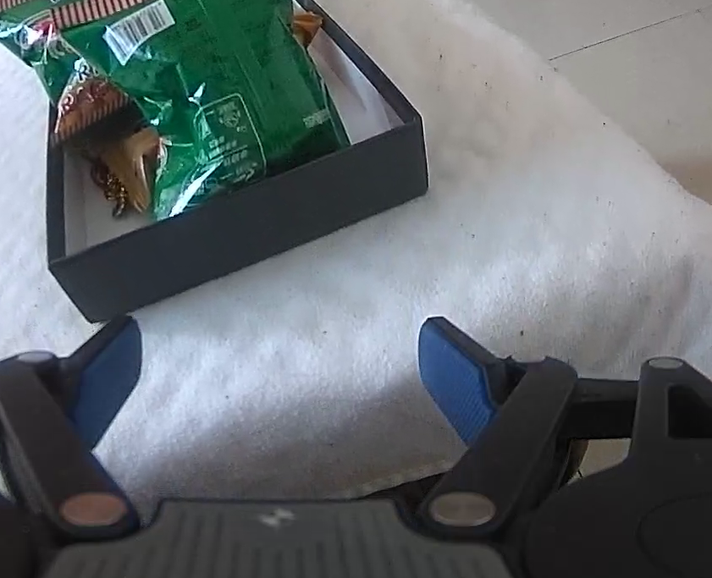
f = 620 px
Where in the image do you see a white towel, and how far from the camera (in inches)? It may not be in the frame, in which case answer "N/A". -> <524, 180>, 10 inches
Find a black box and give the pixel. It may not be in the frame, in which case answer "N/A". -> <235, 238>
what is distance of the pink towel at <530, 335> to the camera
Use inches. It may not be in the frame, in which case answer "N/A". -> N/A
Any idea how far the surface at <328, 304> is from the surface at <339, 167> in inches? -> Roughly 2 inches in a straight line.
